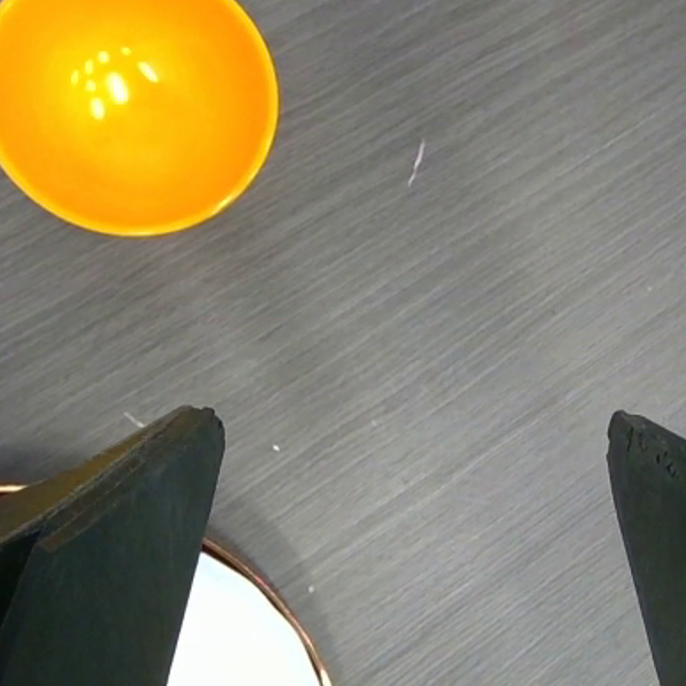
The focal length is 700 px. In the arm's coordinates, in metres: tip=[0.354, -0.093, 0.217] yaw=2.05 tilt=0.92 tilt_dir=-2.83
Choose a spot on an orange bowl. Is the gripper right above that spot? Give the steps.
Orange bowl: at (128, 96)
Spot straight below the gripper: (329, 380)
Offset right in the picture: about -0.091 m
Offset up in the picture: about 0.127 m
Picture right, in the arm's axes = (cos(yaw), sin(yaw)) = (cos(2.05), sin(2.05)) = (-0.461, 0.887)
Picture up, in the arm's axes = (-sin(yaw), cos(yaw)) = (-0.887, -0.461)
Move = offset right * picture right + offset up * picture up = -0.091 * (-0.461, 0.887) + 0.127 * (-0.887, -0.461) = (-0.071, -0.139) m
Target = tip + move = (0.354, -0.093) + (-0.071, -0.139) = (0.283, -0.232) m
Length of the move = sqrt((-0.071)^2 + (-0.139)^2) = 0.156 m
Lined up (within 0.02 m)? 0.156 >= 0.02, so no
